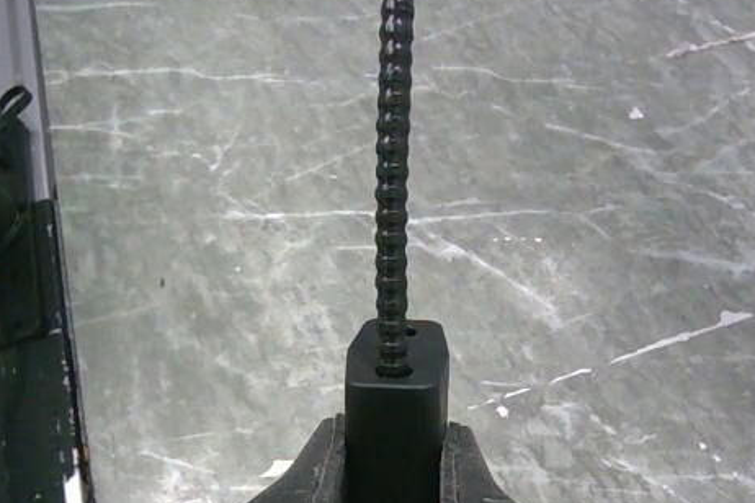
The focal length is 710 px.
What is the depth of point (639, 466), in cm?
42.5
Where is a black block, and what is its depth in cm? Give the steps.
Pixel: (397, 407)
Opposite edges: (347, 426), (445, 426)
Size in pixels = 445 - 347 = 98 px
True size ≈ 1.7 cm
Distance from the camera = focal length × true size / size in pixels = 710 × 1.7 / 98 = 12.3 cm
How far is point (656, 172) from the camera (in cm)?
51.2
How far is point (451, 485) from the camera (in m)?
0.107
